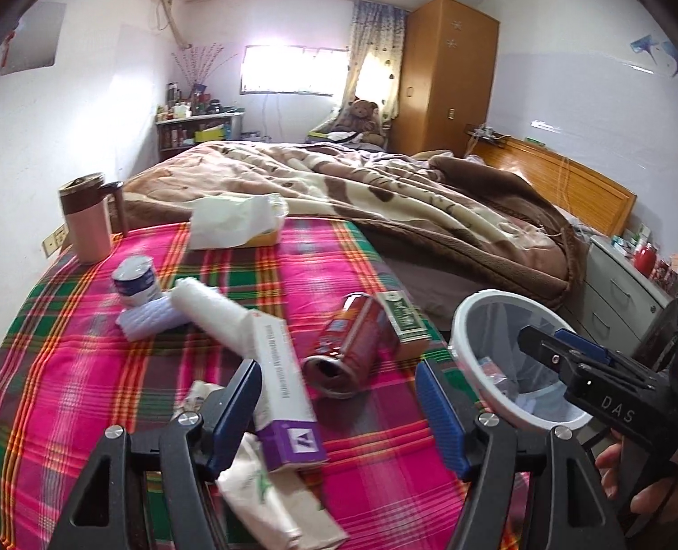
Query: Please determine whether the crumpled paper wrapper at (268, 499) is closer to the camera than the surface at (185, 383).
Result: yes
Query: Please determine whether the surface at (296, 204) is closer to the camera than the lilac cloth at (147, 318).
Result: no
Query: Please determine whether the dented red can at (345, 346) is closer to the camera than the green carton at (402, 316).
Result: yes
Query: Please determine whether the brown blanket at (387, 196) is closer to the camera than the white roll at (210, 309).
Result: no
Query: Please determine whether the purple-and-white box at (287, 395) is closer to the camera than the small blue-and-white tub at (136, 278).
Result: yes
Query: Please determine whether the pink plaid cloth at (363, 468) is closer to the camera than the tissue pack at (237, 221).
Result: yes
